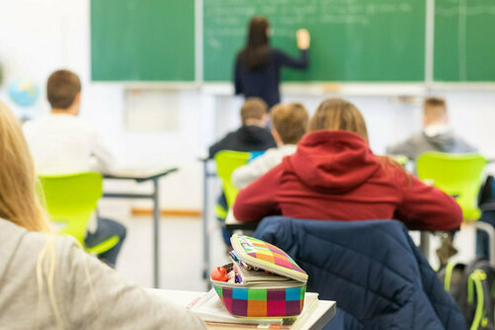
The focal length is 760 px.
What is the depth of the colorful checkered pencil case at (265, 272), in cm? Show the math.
Endpoints: (210, 277), (308, 277)
Physical size ~ 17.3 cm
Size in pixels = 308 - 210 = 98 px
Distance = focal length * physical size / size in pixels = 760 * 17.3 / 98 = 134.2 cm
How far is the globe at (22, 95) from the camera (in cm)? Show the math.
Endpoints: (7, 92), (38, 92)
Physical size ~ 29.1 cm
Size in pixels = 38 - 7 = 31 px
Distance = focal length * physical size / size in pixels = 760 * 29.1 / 31 = 713.4 cm
